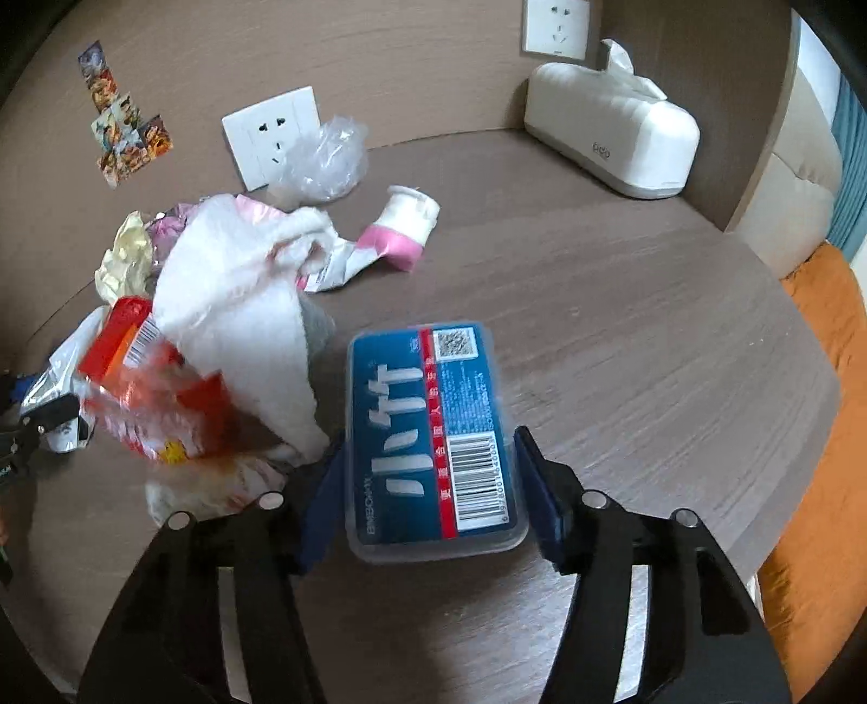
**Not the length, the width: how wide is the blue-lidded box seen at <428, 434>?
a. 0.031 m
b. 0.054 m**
b. 0.054 m

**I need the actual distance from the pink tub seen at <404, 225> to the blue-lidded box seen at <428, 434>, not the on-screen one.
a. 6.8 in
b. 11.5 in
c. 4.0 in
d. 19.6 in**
c. 4.0 in

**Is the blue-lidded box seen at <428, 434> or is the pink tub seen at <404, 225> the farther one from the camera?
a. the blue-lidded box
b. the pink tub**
b. the pink tub

